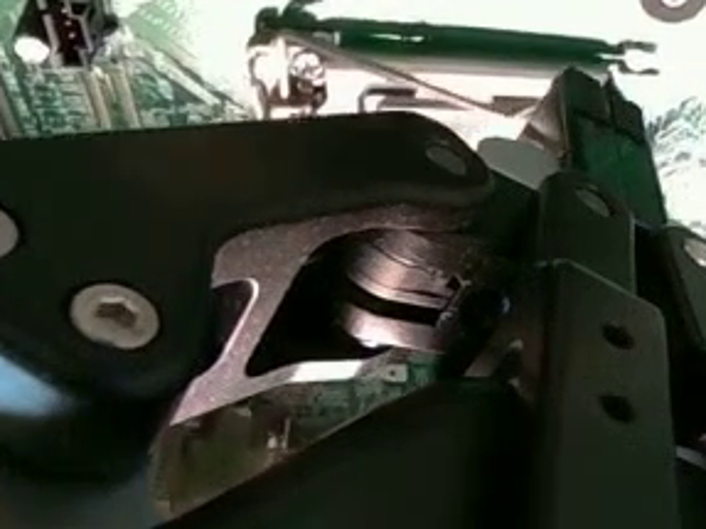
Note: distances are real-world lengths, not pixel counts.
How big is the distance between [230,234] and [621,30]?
0.103 meters

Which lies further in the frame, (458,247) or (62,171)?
(458,247)

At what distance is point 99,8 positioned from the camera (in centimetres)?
17.9

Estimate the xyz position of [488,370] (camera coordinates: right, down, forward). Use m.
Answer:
(0.015, 0.011, 0.105)

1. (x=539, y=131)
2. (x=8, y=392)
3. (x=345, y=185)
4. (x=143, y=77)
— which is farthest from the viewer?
(x=143, y=77)

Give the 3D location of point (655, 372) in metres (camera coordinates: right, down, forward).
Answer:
(0.029, 0.010, 0.090)

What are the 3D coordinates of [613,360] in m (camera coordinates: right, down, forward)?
(0.024, 0.009, 0.088)

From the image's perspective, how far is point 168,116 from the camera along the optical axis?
0.200 m

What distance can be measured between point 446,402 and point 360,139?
3.7cm

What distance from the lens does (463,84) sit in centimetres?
17.5

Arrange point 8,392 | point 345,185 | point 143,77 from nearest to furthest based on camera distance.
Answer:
point 8,392 → point 345,185 → point 143,77

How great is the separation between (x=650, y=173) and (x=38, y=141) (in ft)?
0.287

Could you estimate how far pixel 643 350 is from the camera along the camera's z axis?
0.302 ft

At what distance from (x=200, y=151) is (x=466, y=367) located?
0.131 ft

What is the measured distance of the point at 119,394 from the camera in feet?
0.242

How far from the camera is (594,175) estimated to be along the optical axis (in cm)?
13.6

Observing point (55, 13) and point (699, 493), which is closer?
point (699, 493)

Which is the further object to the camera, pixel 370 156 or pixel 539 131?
pixel 539 131

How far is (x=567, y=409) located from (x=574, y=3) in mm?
104

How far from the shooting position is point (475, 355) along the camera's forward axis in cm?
11.4

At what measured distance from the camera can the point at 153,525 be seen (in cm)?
7.7

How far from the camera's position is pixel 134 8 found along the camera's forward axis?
0.181m

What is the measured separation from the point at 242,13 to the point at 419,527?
12.5 cm
